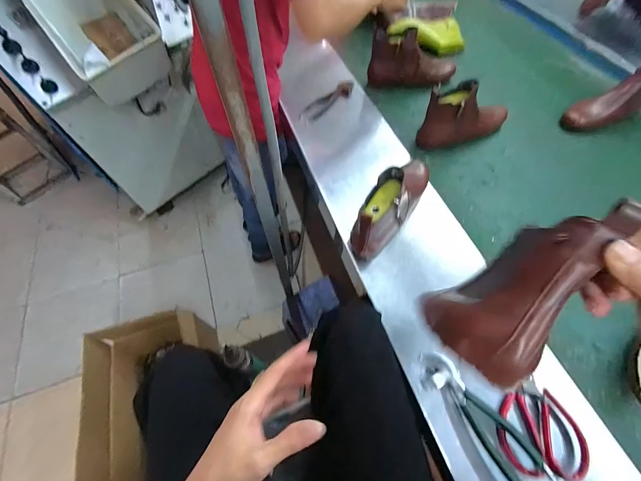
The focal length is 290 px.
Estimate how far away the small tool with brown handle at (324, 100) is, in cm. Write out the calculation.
Edge pixels: (301, 118), (352, 81)
Physical size ~ 17.0 cm
Apparent size = sqrt((352 - 301)**2 + (118 - 81)**2) = 63 px
Distance = focal length * physical size / apparent size = 290 * 17.0 / 63 = 78.3 cm
